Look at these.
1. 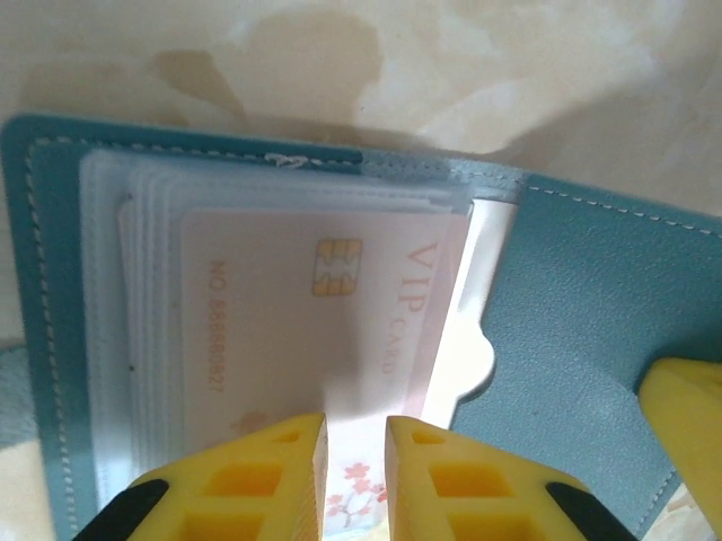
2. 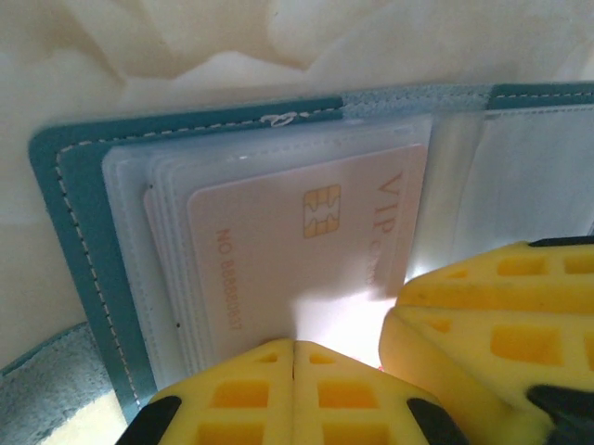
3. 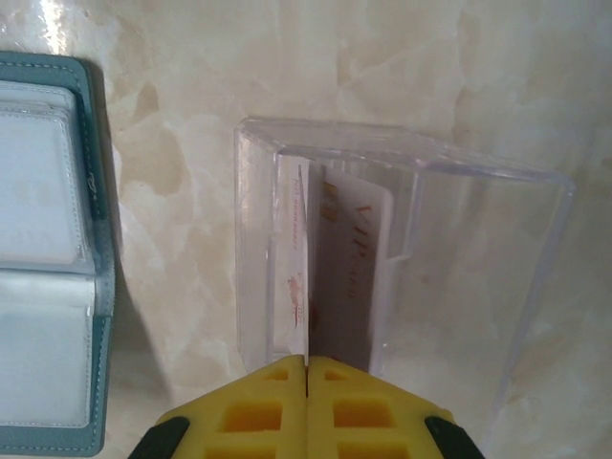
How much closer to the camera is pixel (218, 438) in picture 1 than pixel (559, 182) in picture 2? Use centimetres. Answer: 3.8cm
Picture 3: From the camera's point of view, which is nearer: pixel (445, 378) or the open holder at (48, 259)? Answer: The open holder at (48, 259)
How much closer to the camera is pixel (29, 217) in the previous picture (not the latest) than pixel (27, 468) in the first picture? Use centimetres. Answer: 2.9cm
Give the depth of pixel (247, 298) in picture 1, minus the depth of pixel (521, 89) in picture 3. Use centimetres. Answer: -5.3cm
